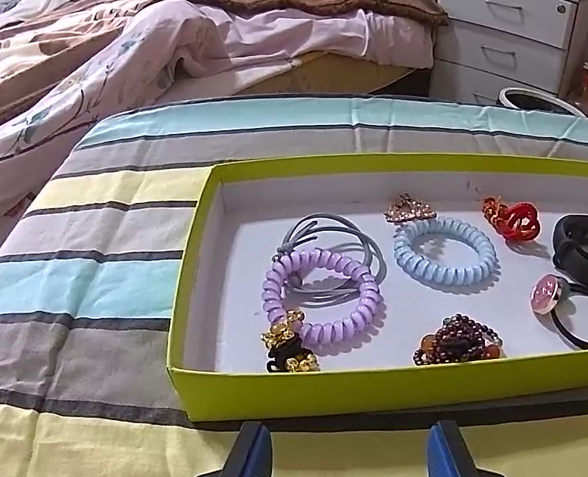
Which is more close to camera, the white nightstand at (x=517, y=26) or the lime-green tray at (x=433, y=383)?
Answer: the lime-green tray
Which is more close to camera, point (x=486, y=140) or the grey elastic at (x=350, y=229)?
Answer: the grey elastic at (x=350, y=229)
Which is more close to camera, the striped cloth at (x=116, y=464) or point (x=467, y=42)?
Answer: the striped cloth at (x=116, y=464)
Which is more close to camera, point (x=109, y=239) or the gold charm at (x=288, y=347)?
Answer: the gold charm at (x=288, y=347)
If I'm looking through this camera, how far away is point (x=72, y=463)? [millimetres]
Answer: around 161 mm
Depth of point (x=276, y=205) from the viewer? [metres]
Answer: around 0.284 m
